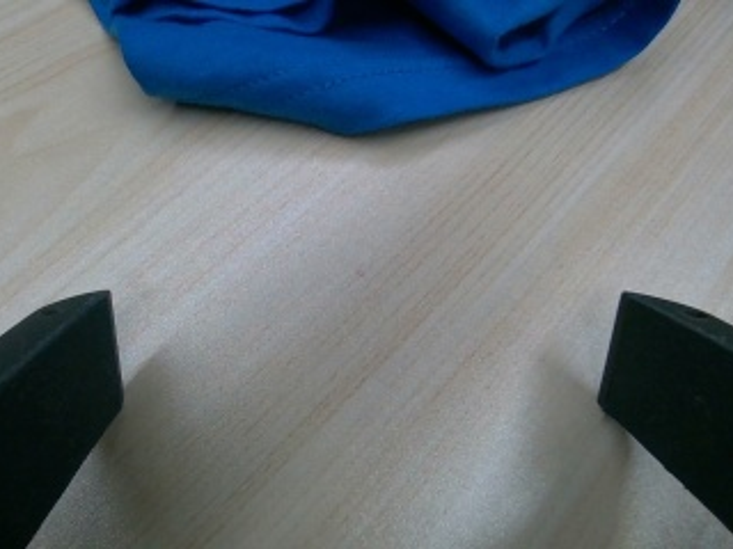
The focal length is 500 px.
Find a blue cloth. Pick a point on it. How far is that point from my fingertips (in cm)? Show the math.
Where the fingertips would meet: at (358, 307), depth ≈ 11.4 cm
Blue cloth: at (351, 67), depth ≈ 12.1 cm
Ahead = object depth - fingertip depth = 12.1 - 11.4 = 0.7 cm
Right of the fingertips ≈ -0.1 cm
Down from the fingertips ≈ -5.8 cm
Straight-line distance = sqrt(ahead^2 + right^2 + down^2) = sqrt(0.7^2 + (-0.1)^2 + (-5.8)^2) = 5.8 cm
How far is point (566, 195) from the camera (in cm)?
11.9
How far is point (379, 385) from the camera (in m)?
0.099
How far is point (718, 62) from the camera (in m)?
0.140
